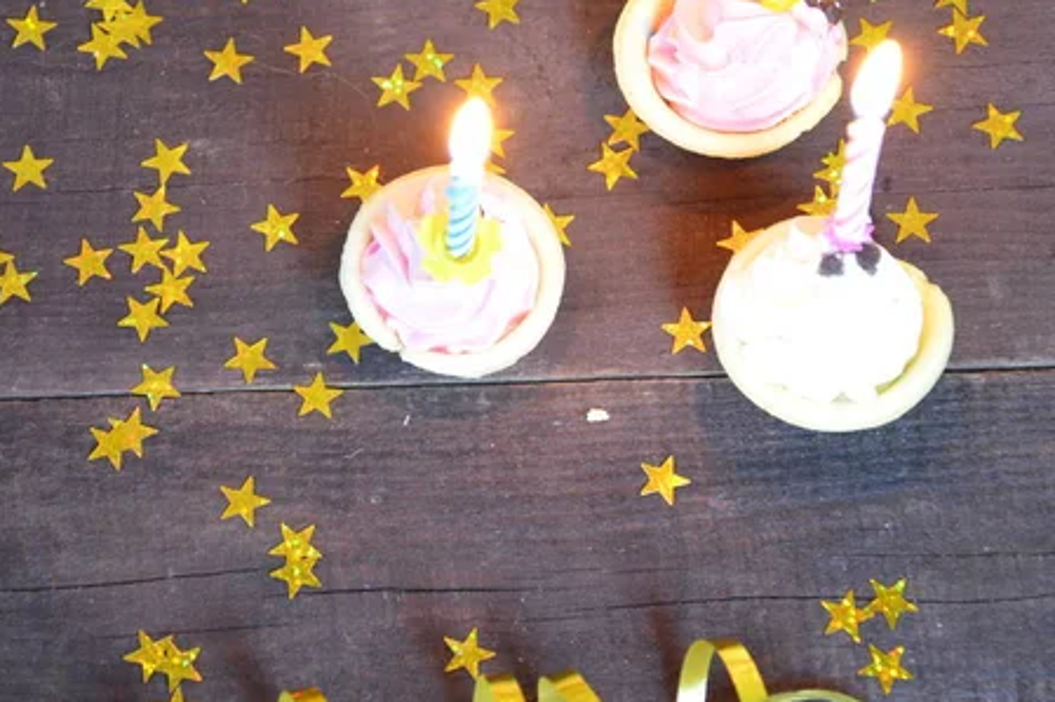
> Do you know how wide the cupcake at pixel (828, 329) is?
roughly 70 millimeters
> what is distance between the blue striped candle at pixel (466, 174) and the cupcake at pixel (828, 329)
roughly 123 millimeters
